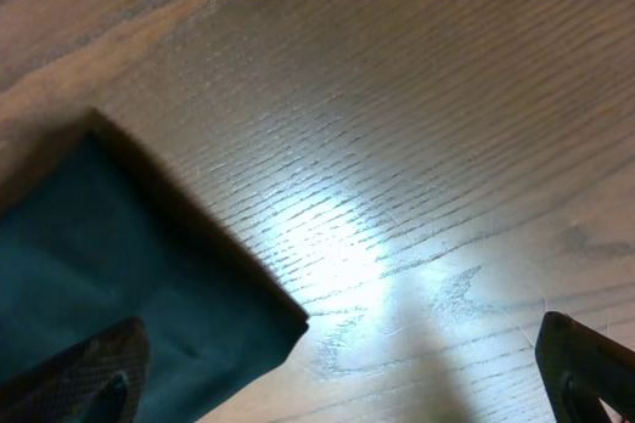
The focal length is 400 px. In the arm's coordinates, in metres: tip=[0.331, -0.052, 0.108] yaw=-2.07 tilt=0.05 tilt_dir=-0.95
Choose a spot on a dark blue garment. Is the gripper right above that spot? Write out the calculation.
Dark blue garment: at (82, 263)
Going straight down, the gripper lands at: (336, 182)
Error right in the image ≈ -0.136 m
Error up in the image ≈ -0.041 m
Image right, in the arm's axes = (cos(yaw), sin(yaw)) = (cos(-2.07), sin(-2.07)) = (-0.479, -0.878)
Image up, in the arm's axes = (-sin(yaw), cos(yaw)) = (0.878, -0.479)
Move = error right × image right + error up × image up = -0.136 × (-0.479, -0.878) + (-0.041) × (0.878, -0.479) = (0.029, 0.139) m
New position = tip + move = (0.331, -0.052) + (0.029, 0.139) = (0.360, 0.087) m
Length of the move = √(0.029² + 0.139²) = 0.142 m
Lined up (within 0.02 m)? 0.142 ≥ 0.02, so no
